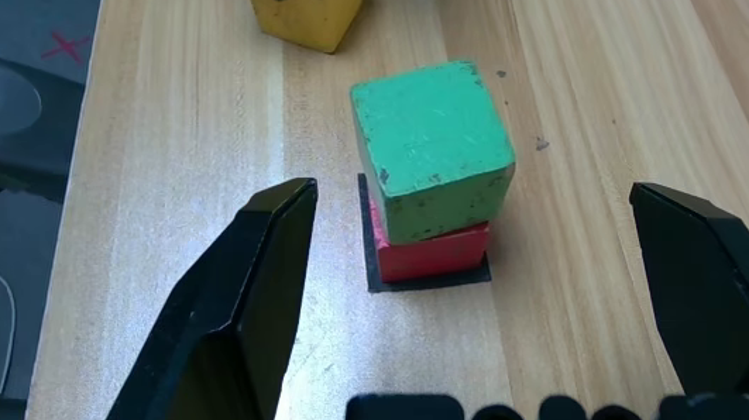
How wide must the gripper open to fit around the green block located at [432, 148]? Roughly 45 mm
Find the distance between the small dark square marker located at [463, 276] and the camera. Roughly 229 mm
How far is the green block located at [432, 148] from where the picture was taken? Roughly 169 mm
